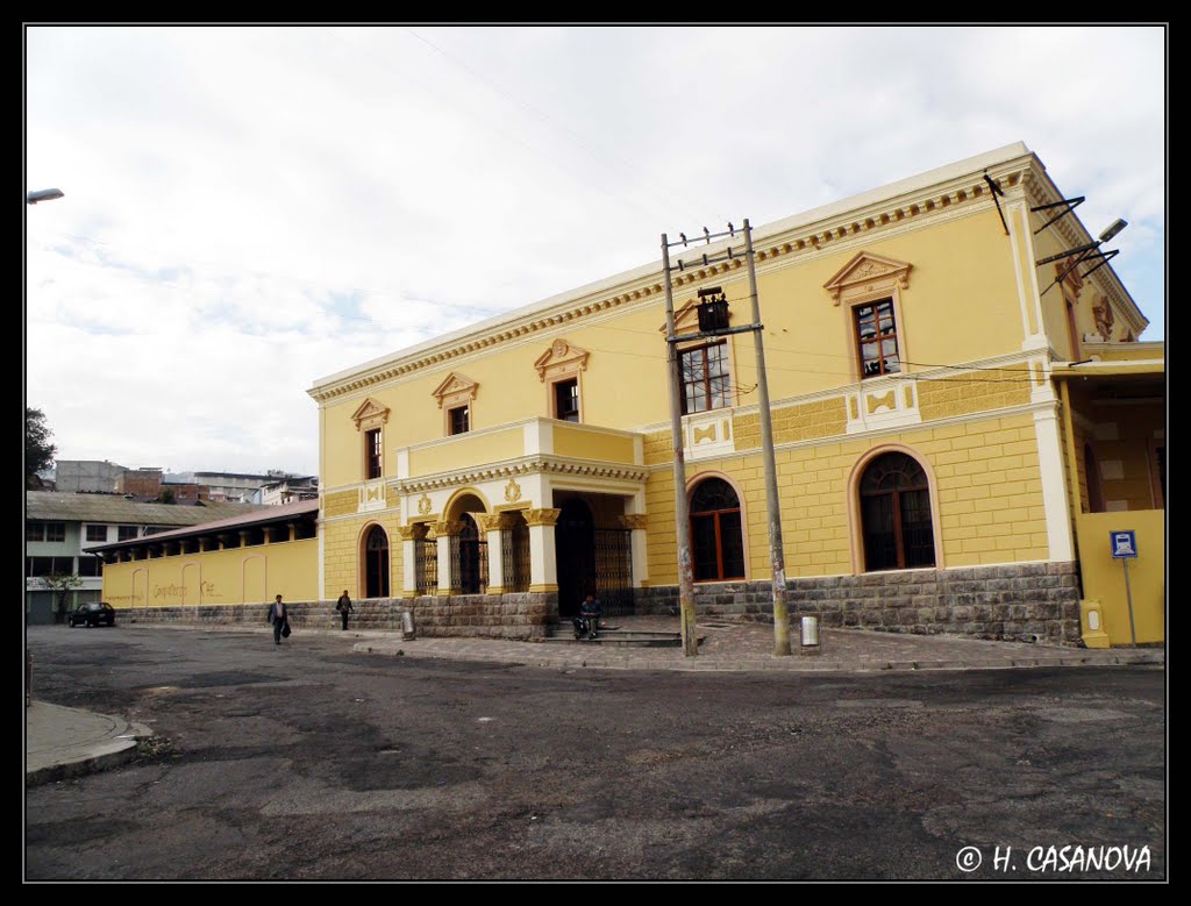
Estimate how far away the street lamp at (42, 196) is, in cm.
682.4
